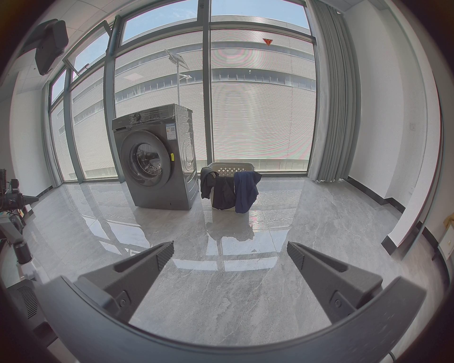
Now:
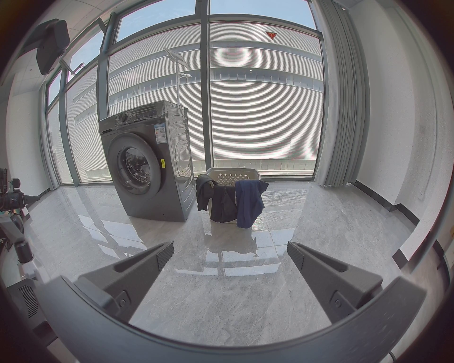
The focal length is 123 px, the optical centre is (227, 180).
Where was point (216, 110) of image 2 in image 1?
[217, 109]
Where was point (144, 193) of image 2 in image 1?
[153, 185]
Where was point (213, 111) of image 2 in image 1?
[214, 111]
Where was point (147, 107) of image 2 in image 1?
[160, 109]
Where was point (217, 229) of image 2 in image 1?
[218, 215]
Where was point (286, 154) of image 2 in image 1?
[281, 152]
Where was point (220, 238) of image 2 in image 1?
[220, 222]
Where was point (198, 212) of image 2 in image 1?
[201, 202]
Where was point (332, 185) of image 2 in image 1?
[324, 180]
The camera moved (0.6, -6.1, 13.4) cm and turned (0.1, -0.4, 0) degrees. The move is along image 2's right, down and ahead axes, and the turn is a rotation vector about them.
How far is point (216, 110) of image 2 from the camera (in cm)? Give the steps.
Same point in image 1: (217, 109)
Lens distortion: too large to triangulate
Estimated depth ≈ 125.7 cm
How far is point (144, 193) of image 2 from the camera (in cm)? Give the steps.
Same point in image 1: (153, 185)
Lens distortion: too large to triangulate
Estimated depth ≈ 75.9 cm
